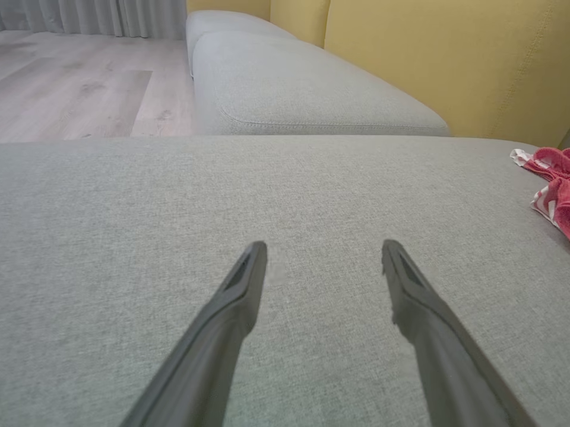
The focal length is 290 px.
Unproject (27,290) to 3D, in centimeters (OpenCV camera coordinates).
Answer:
(-13.6, 4.1, 16.3)

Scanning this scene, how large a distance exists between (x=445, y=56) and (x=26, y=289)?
35.47 inches

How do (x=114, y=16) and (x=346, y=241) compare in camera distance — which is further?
(x=114, y=16)

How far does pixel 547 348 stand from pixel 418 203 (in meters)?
0.14

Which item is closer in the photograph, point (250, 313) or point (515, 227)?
point (250, 313)

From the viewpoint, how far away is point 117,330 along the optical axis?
147 mm

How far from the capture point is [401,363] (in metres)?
0.14

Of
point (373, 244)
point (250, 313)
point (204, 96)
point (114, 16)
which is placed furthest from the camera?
point (114, 16)

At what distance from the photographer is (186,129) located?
4.322ft

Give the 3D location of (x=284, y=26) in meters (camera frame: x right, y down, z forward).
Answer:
(0.001, -1.255, 1.988)

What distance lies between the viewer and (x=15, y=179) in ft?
0.83

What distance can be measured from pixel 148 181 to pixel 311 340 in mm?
188

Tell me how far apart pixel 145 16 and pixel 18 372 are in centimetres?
370.4

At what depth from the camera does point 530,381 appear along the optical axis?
0.444 feet

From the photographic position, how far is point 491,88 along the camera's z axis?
0.60m

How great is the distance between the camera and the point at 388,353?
14.3 centimetres

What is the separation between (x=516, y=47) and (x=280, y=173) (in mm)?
634

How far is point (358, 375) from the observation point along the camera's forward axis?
13.5cm

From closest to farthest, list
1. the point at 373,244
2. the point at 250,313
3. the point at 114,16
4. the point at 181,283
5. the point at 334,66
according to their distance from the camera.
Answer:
the point at 250,313 < the point at 181,283 < the point at 373,244 < the point at 334,66 < the point at 114,16

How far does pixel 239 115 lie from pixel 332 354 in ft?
1.60

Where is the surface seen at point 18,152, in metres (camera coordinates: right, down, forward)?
(-0.252, -0.057, 0.298)

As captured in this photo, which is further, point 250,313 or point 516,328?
point 516,328

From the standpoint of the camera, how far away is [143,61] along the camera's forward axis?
221.7 cm
